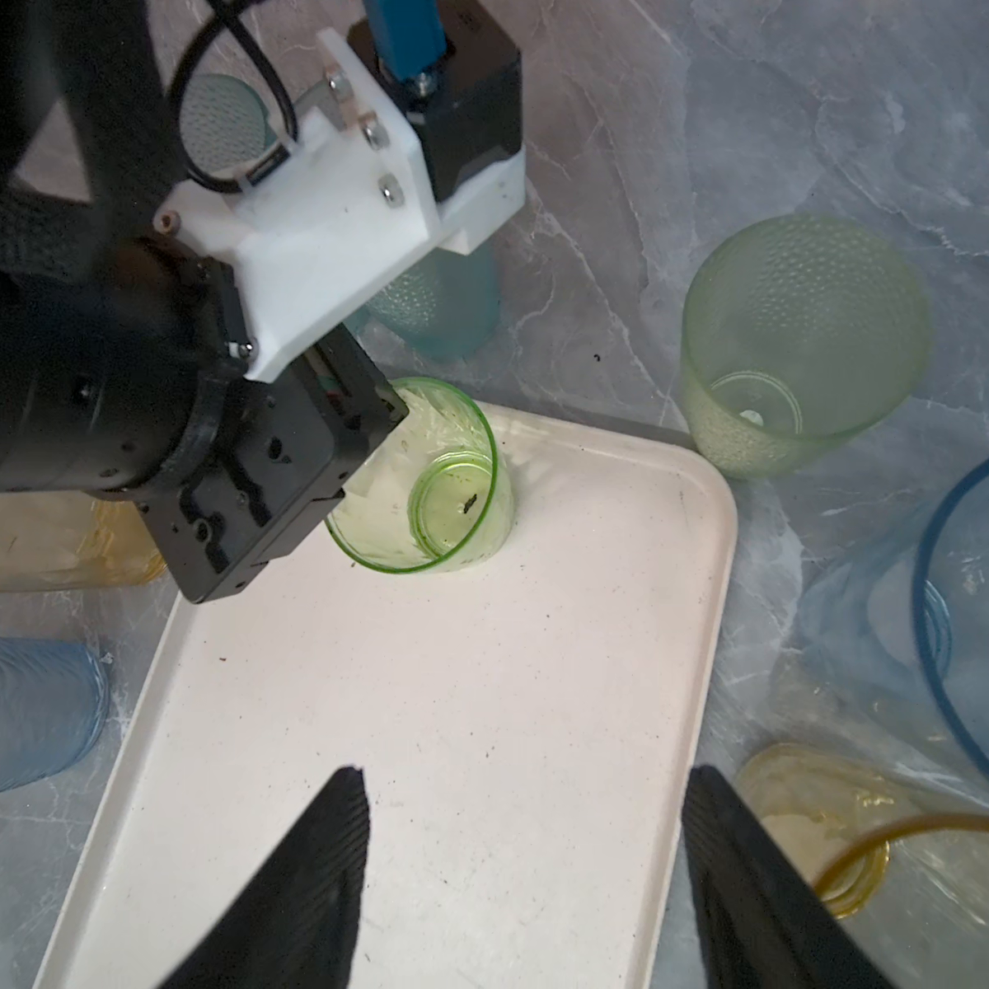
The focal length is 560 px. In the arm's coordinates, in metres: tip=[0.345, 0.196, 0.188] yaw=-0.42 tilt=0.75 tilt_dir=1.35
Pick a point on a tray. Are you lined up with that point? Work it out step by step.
Tray: pixel (506, 685)
Going straight down, the gripper lands at: (598, 695)
Error right in the image: about -0.045 m
Error up in the image: about 0.004 m
Image right, in the arm's axes = (cos(yaw), sin(yaw)) = (cos(-0.42), sin(-0.42)) = (0.913, -0.408)
Image up, in the arm's axes = (-sin(yaw), cos(yaw)) = (0.408, 0.913)
Move = error right * image right + error up * image up = -0.045 * (0.913, -0.408) + 0.004 * (0.408, 0.913) = (-0.039, 0.022) m
New position = tip + move = (0.345, 0.196) + (-0.039, 0.022) = (0.306, 0.218) m
Length of the move = sqrt((-0.039)^2 + 0.022^2) = 0.045 m
Lined up (within 0.02 m)? 0.045 >= 0.02, so no
